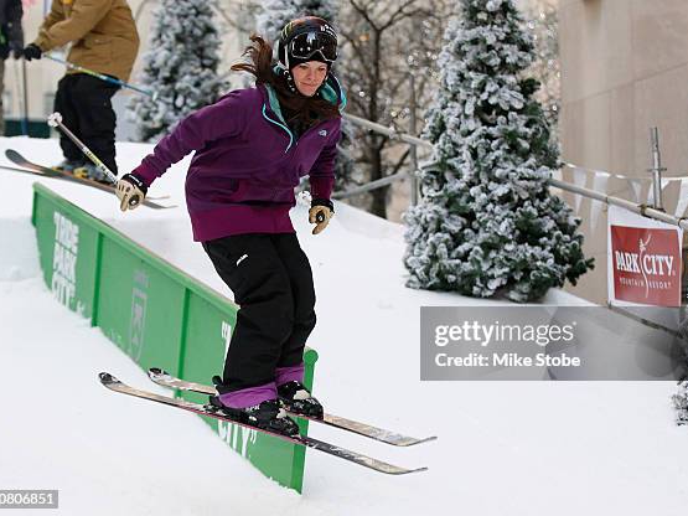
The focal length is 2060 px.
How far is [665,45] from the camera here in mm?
24401

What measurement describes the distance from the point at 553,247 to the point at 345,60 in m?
30.8

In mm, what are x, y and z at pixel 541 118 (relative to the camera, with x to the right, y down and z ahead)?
(1641, -1161, 17149)

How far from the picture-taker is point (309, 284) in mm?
9439

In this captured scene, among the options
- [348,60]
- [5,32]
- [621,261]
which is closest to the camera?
[621,261]

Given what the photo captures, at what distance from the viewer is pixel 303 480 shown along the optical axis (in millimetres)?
9881

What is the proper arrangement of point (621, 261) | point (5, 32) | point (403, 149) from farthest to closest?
1. point (403, 149)
2. point (5, 32)
3. point (621, 261)

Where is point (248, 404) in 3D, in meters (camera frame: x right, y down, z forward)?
(-0.42, 0.65, 9.14)

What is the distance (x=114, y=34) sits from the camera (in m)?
19.1

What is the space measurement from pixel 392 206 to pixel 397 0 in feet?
89.5

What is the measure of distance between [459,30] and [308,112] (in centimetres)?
870

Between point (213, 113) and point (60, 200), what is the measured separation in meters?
8.06

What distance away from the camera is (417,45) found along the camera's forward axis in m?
50.8

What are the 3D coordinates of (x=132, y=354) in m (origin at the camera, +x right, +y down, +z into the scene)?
(-1.40, 0.64, 13.66)

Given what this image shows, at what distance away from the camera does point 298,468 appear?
9.50 metres

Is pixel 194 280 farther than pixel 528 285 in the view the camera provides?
No

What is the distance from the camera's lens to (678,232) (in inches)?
565

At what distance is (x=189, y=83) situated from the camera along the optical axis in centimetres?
2683

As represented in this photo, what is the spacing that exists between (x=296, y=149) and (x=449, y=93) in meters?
8.66

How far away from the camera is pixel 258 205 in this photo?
9.23 meters

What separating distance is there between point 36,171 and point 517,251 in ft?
15.7

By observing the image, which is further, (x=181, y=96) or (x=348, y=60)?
(x=348, y=60)

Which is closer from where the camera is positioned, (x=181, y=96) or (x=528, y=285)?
(x=528, y=285)
